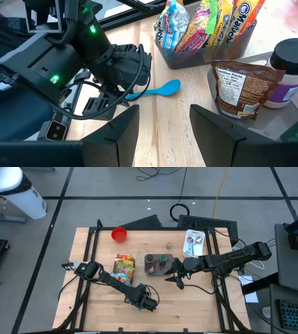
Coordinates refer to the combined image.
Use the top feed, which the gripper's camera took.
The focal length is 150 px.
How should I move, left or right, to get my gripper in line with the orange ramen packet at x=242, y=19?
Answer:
Right.
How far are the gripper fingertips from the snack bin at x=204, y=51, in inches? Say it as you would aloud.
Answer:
Ten inches.
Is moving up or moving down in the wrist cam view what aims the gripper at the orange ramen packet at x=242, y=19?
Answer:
Up.
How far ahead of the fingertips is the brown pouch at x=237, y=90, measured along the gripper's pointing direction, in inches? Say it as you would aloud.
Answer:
Four inches.
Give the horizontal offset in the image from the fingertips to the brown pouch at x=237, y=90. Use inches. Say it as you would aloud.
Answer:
Four inches to the right.
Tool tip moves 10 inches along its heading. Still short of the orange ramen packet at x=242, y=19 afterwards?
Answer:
No.
